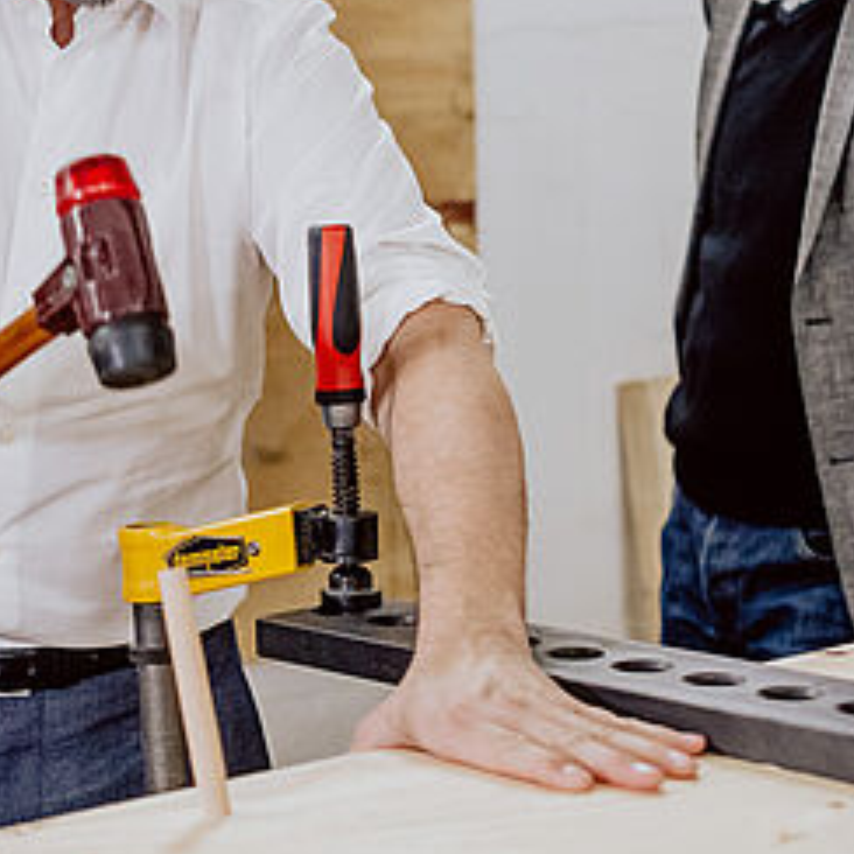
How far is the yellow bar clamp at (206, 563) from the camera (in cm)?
145.6
